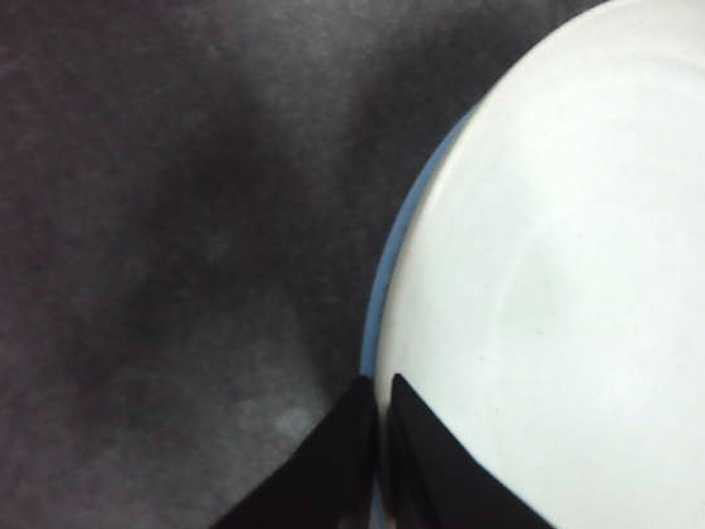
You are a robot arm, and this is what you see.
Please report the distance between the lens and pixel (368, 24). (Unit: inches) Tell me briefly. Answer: Relative to the camera, pixel (368, 24) sits at a depth of 7 in.
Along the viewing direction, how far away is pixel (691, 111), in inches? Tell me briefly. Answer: Relative to the camera, pixel (691, 111) sits at a depth of 7 in.
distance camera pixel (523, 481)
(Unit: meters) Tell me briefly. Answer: The distance between the lens and pixel (523, 481) is 0.16 m.
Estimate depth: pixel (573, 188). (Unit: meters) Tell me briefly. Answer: Pixel (573, 188) sits 0.17 m from the camera.
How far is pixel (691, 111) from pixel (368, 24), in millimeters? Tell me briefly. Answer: The real-world distance between pixel (691, 111) and pixel (368, 24) is approximately 105 mm.
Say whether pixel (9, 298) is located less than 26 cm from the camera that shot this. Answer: yep
